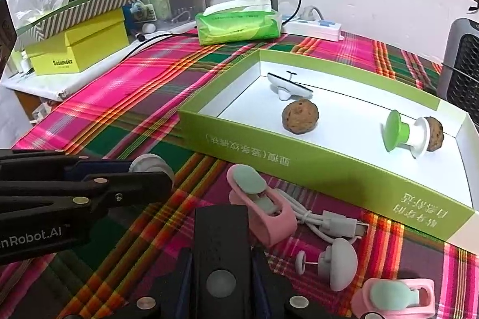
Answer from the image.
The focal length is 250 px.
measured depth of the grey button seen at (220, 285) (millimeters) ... 99
